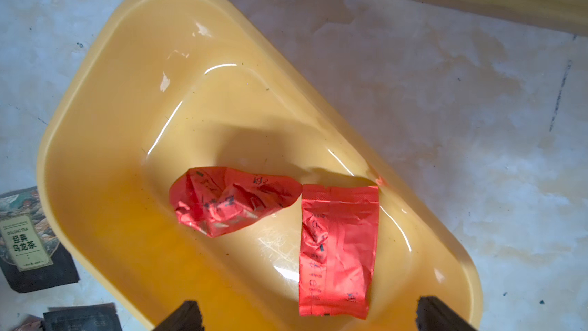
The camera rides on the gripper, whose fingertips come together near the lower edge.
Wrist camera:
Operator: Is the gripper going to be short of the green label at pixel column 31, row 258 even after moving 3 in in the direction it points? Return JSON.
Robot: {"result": true}
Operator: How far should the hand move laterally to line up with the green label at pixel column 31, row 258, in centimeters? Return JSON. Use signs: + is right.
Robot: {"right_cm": -27.0}
